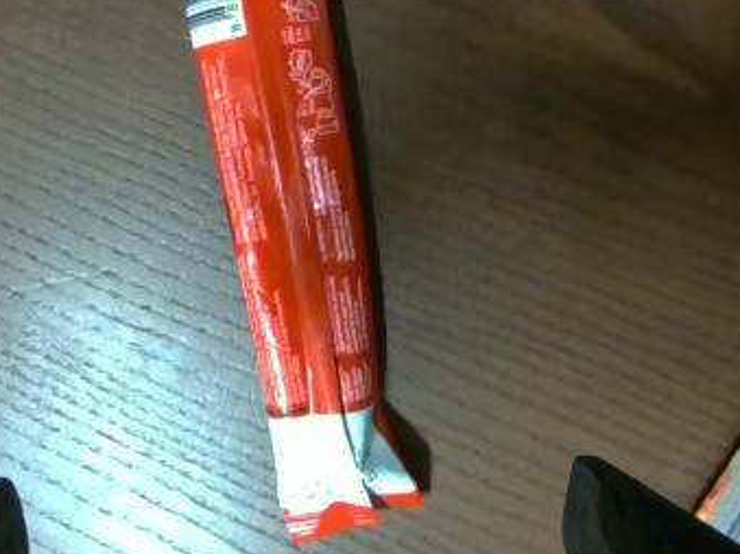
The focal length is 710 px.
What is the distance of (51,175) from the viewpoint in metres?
0.159

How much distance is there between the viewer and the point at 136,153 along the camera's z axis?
0.158 metres

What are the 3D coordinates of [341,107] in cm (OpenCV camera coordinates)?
(-0.6, -3.6, 15.0)

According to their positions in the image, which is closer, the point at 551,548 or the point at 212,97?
the point at 212,97

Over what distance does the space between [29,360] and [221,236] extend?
59mm

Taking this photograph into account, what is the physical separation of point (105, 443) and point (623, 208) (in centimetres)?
13.4

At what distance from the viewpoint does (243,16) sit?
14.2 centimetres

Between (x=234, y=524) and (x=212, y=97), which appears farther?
(x=234, y=524)

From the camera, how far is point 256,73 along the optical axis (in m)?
0.144

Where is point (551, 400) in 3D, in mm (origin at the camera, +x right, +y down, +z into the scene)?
(41, 28, 169)

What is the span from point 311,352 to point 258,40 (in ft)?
0.219

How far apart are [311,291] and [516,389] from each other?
54 mm

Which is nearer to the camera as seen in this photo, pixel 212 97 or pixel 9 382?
pixel 212 97

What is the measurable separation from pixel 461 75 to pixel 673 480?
0.105m

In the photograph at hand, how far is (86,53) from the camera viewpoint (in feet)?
0.506

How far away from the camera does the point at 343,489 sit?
6.44 inches

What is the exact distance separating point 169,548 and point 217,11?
0.130m

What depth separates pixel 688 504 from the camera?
0.174 m

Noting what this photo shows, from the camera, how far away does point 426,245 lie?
6.41 inches

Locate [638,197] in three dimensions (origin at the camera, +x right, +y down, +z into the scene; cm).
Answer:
(5.7, -1.7, 16.1)

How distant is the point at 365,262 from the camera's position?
0.155m
